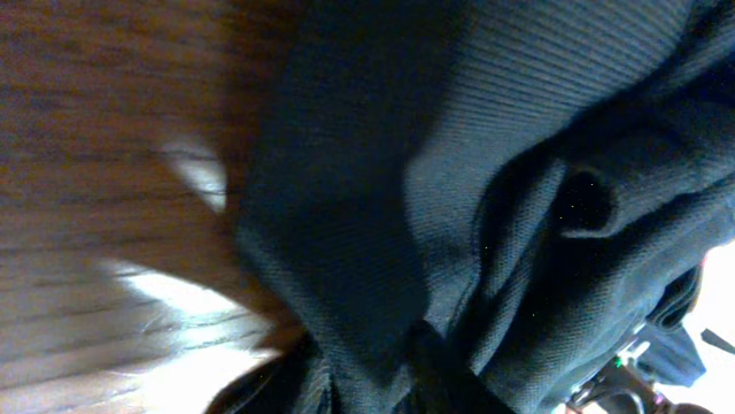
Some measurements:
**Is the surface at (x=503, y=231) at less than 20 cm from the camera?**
yes

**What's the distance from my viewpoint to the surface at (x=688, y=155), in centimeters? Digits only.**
9.5

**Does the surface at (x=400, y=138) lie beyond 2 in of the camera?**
yes

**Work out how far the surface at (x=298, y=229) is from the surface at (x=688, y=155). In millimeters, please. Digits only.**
100

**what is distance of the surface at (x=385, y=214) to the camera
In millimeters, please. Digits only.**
78

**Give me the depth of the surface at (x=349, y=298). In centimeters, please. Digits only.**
7.7

